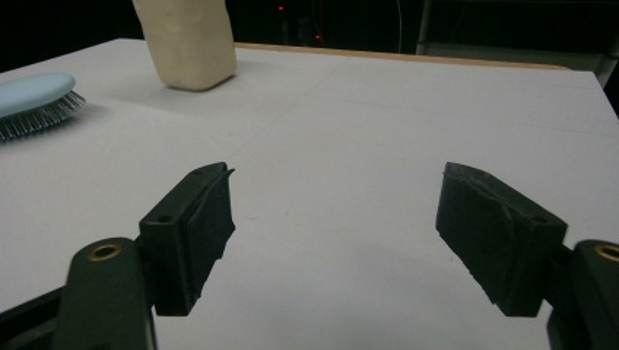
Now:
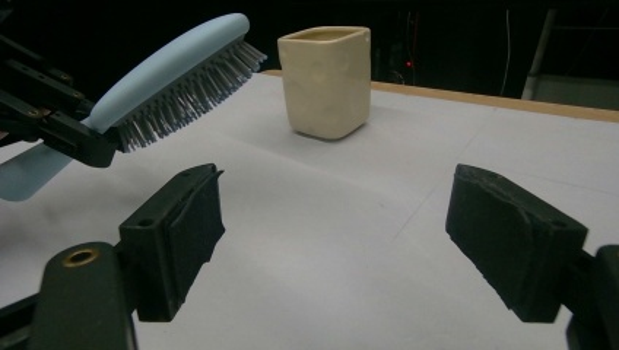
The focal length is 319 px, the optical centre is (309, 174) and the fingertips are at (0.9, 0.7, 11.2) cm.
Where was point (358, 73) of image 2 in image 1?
[215, 24]
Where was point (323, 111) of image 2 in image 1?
[185, 61]
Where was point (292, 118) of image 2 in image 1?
[161, 73]
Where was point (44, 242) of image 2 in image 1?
out of view
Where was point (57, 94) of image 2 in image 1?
out of view
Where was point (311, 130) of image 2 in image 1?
[179, 82]
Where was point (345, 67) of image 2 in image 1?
[198, 17]
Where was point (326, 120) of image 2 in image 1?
[190, 70]
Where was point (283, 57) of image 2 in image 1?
[139, 10]
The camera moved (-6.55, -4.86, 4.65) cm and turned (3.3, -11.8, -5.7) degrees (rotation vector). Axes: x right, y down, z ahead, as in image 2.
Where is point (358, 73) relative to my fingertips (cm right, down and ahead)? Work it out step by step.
Match in image 1: (215, 24)
Lens distortion: small
With the camera's turn undone = (215, 24) rotated by (-3.3, 11.8, 5.7) degrees = (298, 45)
Shift in x = 298 − 358 = -60 px
Pixels from centre = 298 − 309 = -11 px
Depth = (focal length × move right − pixels from centre × move ahead) ÷ shift = (319 × (-6.55) − (-11) × 4.65) ÷ (-60) = (-2089.45 − (-51.15)) ÷ (-60) = -2038.3 ÷ (-60) = 34.0 cm
Right of the camera ≈ 5.3 cm
Down from the camera ≈ -10.9 cm
Offset = (right, down, depth) − fingertips = (5.3, -10.9, 34.0) − (0.9, 0.7, 11.2) = (4.4, -11.6, 22.8) cm
Would closing now pinch that exact spot? no
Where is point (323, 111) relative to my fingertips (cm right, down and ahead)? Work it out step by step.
Match in image 1: (185, 61)
Lens distortion: small
With the camera's turn undone = (185, 61) rotated by (-3.3, 11.8, 5.7) degrees = (267, 79)
Shift in x = 267 − 323 = -56 px
Pixels from centre = 267 − 309 = -42 px
Depth = (focal length × move right − pixels from centre × move ahead) ÷ shift = (319 × (-6.55) − (-42) × 4.65) ÷ (-56) = (-2089.45 − (-195.3)) ÷ (-56) = -1894.15 ÷ (-56) = 33.8 cm
Right of the camera = (x − centre x) × depth ÷ focal length = (323 − 309) × 33.8 ÷ 319 = 1.5 cm
Down from the camera = (y − centre y) × depth ÷ focal length = (111 − 174) × 33.8 ÷ 319 = -6.7 cm
Offset = (right, down, depth) − fingertips = (1.5, -6.7, 33.8) − (0.9, 0.7, 11.2) = (0.6, -7.4, 22.6) cm
Would closing now pinch that exact spot? no
